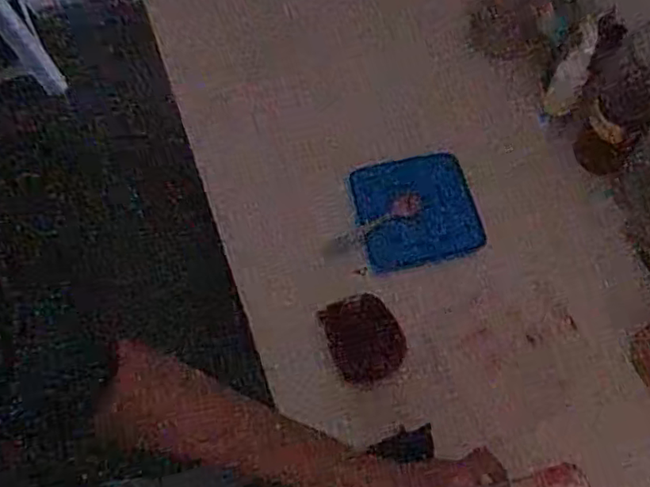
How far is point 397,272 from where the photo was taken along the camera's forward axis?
688 mm

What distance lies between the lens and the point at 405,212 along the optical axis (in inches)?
27.88

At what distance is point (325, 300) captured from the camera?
0.686 metres

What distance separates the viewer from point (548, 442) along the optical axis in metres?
0.648

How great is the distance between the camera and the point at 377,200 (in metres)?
0.707

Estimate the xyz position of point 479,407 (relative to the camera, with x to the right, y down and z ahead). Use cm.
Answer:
(17.4, 18.5, 67.9)

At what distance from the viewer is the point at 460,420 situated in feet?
2.223

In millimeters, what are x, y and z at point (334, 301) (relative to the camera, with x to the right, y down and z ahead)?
(12, 65, 689)

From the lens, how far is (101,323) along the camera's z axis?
44.7 cm

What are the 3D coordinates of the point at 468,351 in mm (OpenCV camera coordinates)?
(162, 124, 684)

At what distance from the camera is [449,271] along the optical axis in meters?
0.684

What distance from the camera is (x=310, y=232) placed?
2.374ft
